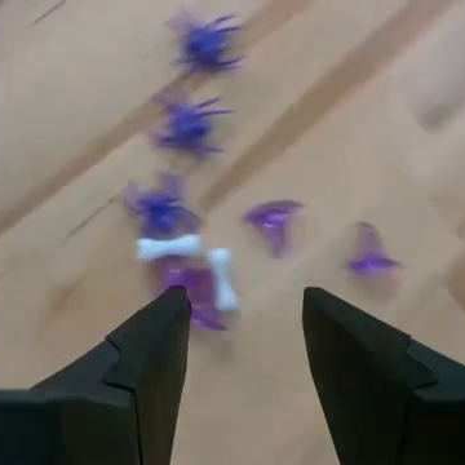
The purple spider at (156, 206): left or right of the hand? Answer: Pretty sure it's left.
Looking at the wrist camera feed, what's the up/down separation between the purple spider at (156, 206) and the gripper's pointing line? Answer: Target offset 0.9 cm up.
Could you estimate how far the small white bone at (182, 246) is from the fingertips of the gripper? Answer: 6.5 cm from the fingertips.
